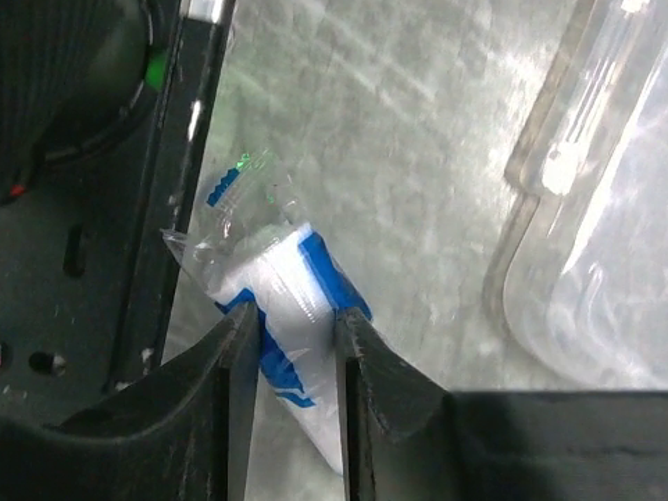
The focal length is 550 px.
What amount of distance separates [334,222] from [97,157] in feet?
0.233

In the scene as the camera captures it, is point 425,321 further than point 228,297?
Yes

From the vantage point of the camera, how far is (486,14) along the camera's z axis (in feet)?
0.540

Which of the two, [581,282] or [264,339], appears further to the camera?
[581,282]

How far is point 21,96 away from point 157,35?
109 mm

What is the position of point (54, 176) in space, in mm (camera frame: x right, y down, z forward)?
(-78, -21, 150)

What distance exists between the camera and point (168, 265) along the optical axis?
0.544 feet

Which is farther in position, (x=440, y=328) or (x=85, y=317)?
(x=440, y=328)

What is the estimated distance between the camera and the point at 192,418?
0.247 feet

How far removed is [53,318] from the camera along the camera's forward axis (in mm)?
157

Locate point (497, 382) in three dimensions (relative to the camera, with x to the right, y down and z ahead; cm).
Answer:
(5.4, 4.4, 18.2)

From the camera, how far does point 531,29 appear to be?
16.6cm

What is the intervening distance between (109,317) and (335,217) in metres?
0.074

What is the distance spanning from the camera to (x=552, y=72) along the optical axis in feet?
0.554

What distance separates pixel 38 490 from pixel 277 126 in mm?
135

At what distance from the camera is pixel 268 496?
7.14 inches

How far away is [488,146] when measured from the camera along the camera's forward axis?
170 millimetres

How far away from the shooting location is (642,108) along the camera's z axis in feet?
0.565

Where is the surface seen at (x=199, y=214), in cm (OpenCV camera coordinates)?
(-4.1, -1.1, 16.6)

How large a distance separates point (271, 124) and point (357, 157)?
0.028 metres
